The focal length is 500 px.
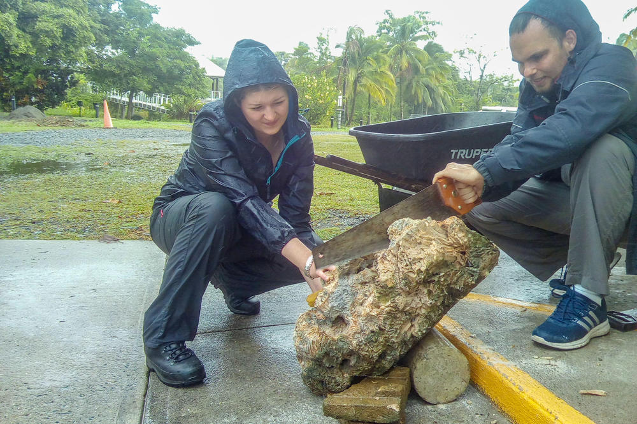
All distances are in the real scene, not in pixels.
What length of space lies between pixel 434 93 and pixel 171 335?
51.4m

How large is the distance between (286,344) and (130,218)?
3416 millimetres

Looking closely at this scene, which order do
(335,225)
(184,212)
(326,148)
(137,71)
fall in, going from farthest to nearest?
(137,71) > (326,148) > (335,225) > (184,212)

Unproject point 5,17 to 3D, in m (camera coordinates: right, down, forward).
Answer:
(-15.27, -9.49, 24.62)

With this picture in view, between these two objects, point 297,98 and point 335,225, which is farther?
point 335,225

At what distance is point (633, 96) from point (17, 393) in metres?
3.05

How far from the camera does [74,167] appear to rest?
8797mm

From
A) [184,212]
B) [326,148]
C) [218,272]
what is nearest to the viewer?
[184,212]

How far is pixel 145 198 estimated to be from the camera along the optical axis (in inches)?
258

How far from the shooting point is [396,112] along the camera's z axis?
59500 mm

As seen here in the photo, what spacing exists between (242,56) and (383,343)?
1524 mm

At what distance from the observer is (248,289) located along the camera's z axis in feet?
9.63

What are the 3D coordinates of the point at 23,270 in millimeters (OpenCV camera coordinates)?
(-2117, 419, 3627)

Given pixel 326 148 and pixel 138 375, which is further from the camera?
pixel 326 148

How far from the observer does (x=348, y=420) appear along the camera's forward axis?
1929 millimetres

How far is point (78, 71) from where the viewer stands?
33812 mm

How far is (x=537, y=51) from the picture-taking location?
252 cm

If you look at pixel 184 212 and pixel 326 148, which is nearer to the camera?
pixel 184 212

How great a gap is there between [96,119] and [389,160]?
2358 centimetres

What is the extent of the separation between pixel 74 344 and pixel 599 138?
2.76 metres

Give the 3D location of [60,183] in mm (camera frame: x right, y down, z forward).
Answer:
(-3726, -410, 7301)

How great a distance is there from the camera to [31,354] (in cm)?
247

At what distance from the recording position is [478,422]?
196cm
